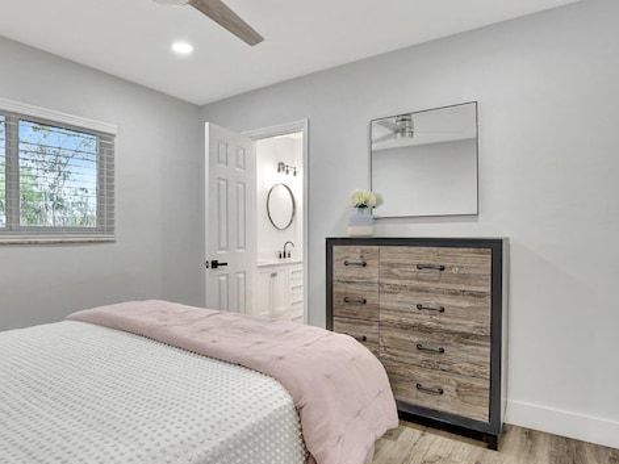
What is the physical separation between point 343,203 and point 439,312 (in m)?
1.21

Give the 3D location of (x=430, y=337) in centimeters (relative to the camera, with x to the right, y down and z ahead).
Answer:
(72, 64, 230)

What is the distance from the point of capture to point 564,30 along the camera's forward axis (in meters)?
2.35

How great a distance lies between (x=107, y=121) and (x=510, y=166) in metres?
3.13

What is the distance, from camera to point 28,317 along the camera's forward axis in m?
2.61

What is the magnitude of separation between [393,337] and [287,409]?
145 cm

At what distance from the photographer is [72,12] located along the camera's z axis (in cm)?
229

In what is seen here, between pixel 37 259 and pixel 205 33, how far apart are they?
2027mm

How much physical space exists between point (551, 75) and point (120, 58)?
3.01m

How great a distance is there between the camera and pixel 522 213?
2.44m

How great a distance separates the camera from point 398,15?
2.42 m

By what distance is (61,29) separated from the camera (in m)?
2.47

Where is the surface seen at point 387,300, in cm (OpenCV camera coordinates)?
(50, 44, 245)

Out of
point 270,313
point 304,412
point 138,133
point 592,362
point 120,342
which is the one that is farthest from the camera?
point 270,313

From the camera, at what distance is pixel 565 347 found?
230 centimetres

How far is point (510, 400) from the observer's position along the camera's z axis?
2445 mm

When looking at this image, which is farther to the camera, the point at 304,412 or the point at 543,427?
the point at 543,427

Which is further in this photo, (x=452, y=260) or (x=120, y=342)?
(x=452, y=260)

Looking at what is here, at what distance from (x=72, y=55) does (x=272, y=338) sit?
2.76m

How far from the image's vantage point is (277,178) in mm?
4972

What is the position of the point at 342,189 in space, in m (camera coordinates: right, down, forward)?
(0.26, -0.34, 3.12)

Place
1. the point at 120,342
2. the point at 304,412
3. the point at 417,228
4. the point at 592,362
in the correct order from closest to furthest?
the point at 304,412 < the point at 120,342 < the point at 592,362 < the point at 417,228

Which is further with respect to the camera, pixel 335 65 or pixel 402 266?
pixel 335 65
